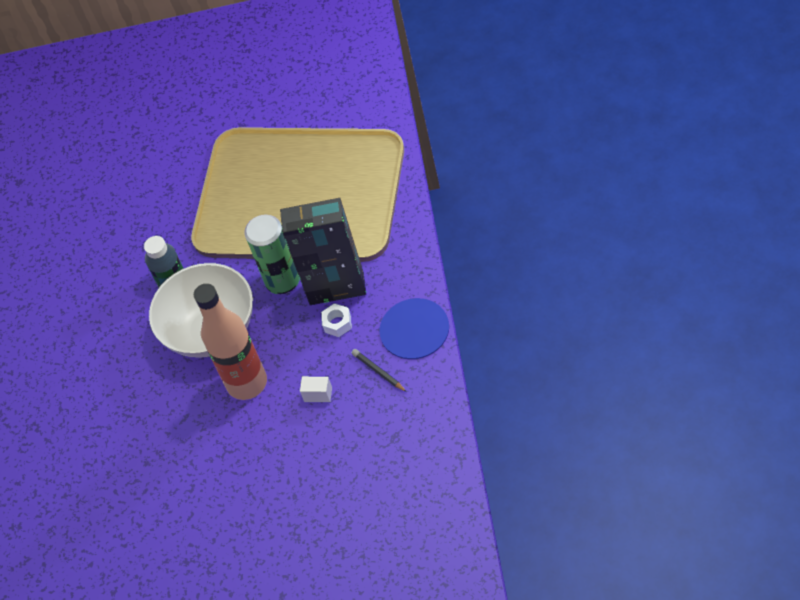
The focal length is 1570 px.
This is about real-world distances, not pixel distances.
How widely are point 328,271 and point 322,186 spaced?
222 mm

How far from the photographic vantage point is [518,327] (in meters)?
2.926

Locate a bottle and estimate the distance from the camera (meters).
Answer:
(161, 259), 2.272 meters

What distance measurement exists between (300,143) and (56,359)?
0.501 meters

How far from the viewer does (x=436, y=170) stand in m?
3.155

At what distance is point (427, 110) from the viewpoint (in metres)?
3.243

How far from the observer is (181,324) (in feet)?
7.509

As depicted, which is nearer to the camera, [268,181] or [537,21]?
[268,181]

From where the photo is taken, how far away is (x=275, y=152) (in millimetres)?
2443

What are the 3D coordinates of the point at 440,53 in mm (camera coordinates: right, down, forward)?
(85, -520, 3321)

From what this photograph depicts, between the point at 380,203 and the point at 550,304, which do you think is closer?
the point at 380,203

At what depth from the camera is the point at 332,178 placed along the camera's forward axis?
239.8 centimetres

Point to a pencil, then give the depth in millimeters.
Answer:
(377, 369), 2195 millimeters

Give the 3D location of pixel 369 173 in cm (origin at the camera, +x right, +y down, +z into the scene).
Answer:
(-4.6, -19.2, 239.3)

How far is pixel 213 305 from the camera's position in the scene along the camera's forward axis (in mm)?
2040

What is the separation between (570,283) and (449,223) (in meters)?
0.280

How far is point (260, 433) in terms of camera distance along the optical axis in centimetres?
217.9

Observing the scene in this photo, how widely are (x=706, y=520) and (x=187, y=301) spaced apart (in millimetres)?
978

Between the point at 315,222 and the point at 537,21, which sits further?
the point at 537,21
